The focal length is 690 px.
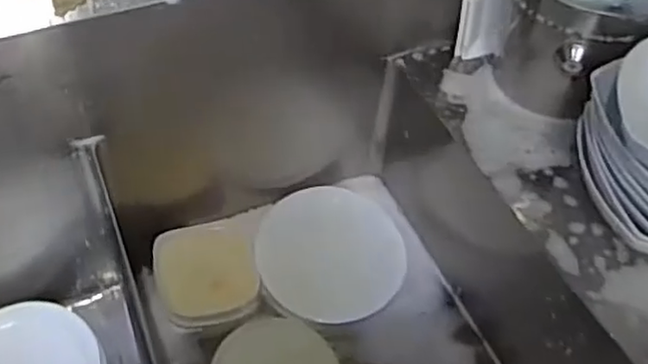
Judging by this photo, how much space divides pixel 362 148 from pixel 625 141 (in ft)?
1.684

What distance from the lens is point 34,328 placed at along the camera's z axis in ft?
3.160

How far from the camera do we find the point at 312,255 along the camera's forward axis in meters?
1.054

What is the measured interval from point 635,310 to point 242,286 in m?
0.503

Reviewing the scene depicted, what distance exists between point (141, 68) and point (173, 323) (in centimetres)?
38.1

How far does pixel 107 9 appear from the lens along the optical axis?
75.5 cm

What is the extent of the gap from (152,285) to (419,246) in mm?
408

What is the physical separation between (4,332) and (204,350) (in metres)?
0.283

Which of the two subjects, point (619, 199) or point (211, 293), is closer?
point (619, 199)

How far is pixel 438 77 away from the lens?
0.980 metres

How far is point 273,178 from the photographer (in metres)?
1.163

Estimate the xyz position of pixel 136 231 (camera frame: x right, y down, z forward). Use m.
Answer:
(-0.279, 0.074, 1.007)

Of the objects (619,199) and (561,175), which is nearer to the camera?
(619,199)

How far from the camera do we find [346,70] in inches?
43.92

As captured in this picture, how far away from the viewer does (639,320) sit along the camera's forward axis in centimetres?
76.9

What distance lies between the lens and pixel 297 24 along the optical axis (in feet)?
3.530

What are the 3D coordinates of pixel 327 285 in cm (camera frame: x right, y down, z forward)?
(0.3, 15.3, 104.1)

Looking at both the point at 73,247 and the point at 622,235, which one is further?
the point at 73,247

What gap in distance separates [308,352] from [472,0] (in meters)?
0.538

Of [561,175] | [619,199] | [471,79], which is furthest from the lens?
[471,79]

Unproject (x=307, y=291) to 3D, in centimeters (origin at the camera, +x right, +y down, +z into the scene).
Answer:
(-2.7, 16.1, 104.2)

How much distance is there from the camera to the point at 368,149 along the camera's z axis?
1.166 meters

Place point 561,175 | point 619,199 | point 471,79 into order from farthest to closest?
point 471,79 → point 561,175 → point 619,199
